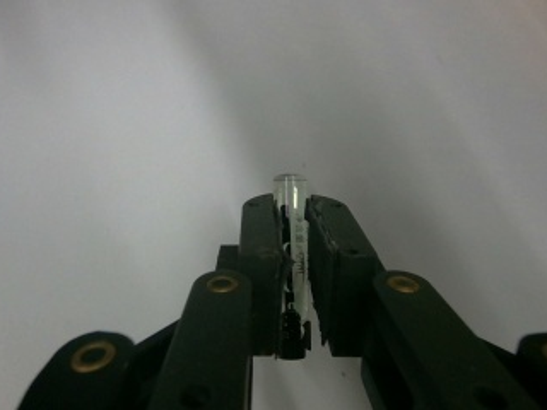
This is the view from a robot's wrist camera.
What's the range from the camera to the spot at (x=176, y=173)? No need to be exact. about 5in
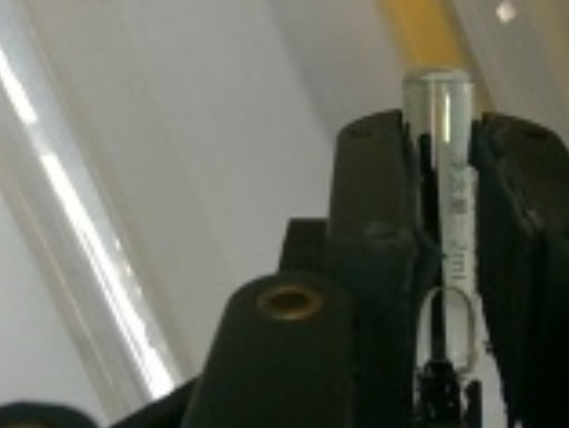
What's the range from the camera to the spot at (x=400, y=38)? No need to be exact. about 11in
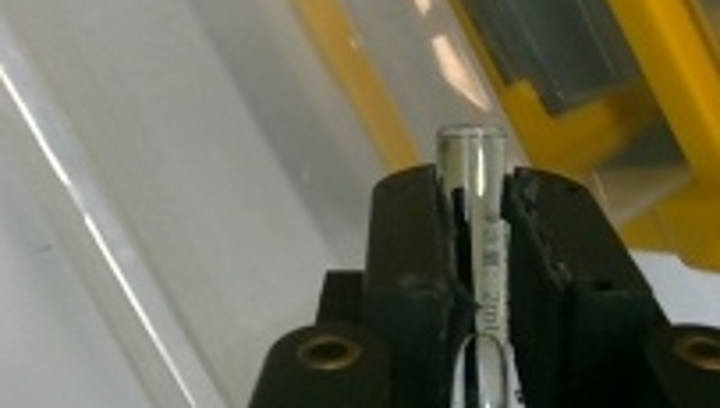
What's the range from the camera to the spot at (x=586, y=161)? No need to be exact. about 9in
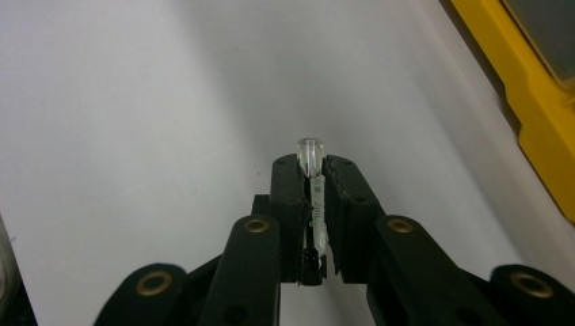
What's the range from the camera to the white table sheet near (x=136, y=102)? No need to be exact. about 6in
